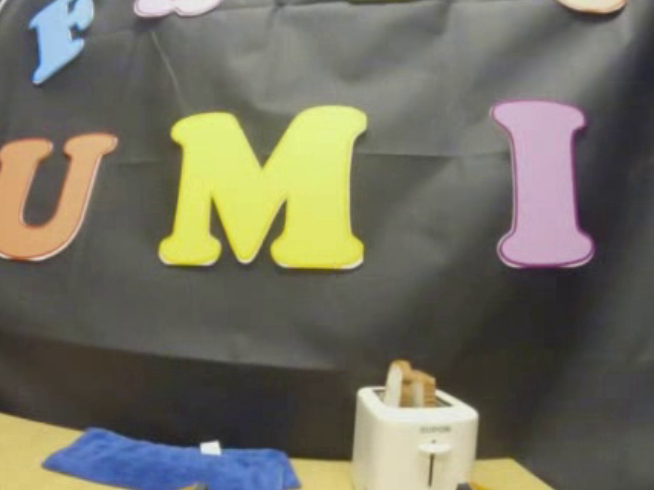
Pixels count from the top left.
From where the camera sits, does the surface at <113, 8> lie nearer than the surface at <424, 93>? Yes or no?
no
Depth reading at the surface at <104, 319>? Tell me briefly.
It's about 86.3 cm away.
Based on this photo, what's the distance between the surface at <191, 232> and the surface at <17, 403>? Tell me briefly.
Roughly 58.3 cm.
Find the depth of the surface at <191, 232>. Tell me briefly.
Depth: 87.9 cm.
